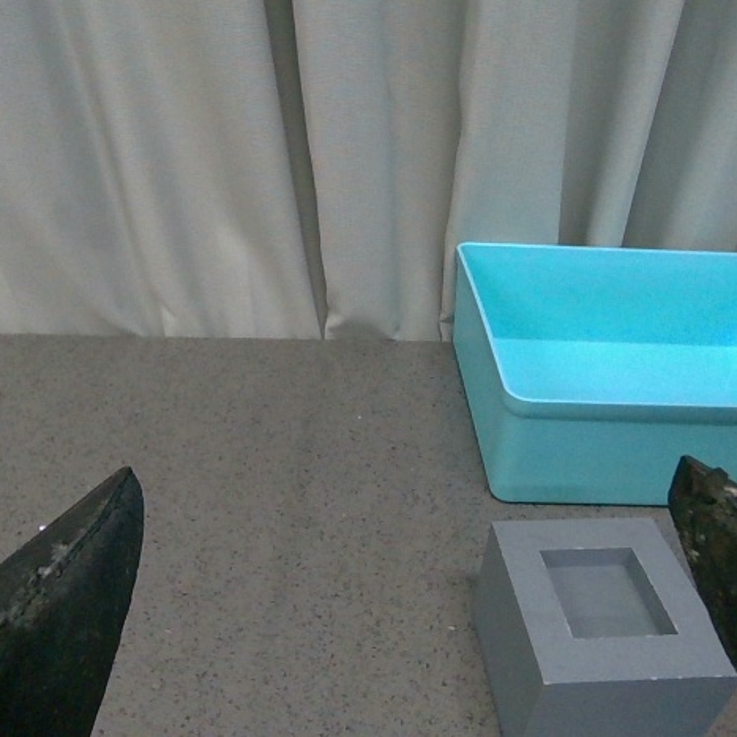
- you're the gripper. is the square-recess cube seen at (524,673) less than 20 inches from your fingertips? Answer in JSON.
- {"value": true}
